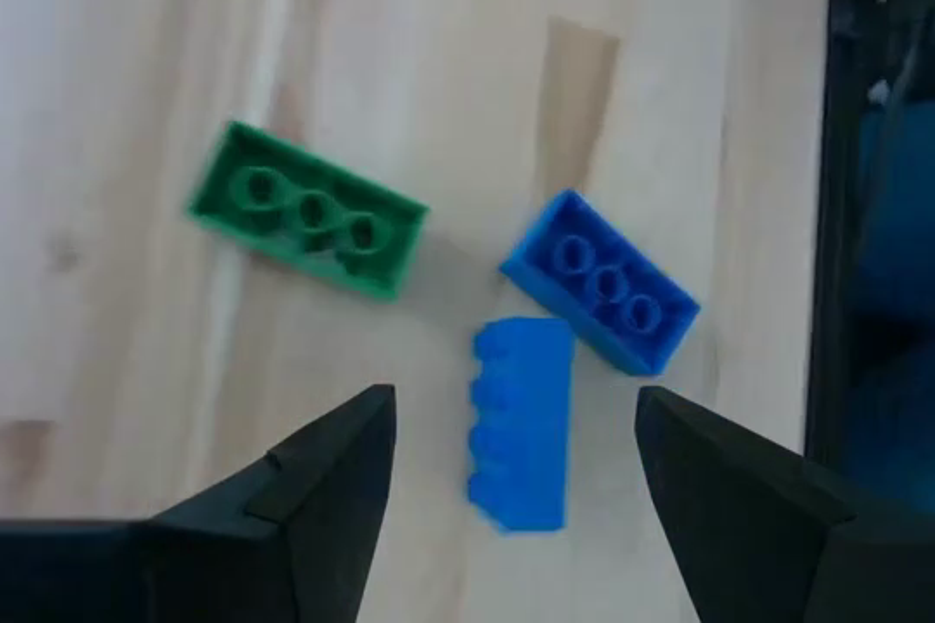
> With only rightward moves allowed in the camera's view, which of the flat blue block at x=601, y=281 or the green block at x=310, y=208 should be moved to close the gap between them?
The green block.
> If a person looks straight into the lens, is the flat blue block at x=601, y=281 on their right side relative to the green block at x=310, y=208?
No.
